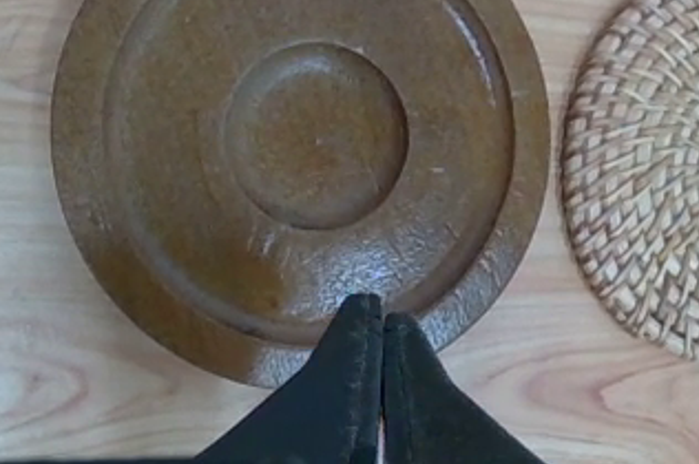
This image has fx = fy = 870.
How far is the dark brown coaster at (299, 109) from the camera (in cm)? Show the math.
Real span: about 10.8 cm
Opposite edges: (59, 182), (539, 69)
Span in the image = sqrt((539 - 59)^2 + (182 - 69)^2) = 493 px
Distance = focal length * real span / span in the image = 870 * 10.8 / 493 = 19.1 cm
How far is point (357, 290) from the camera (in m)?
0.191
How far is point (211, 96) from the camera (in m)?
0.180
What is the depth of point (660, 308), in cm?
22.1
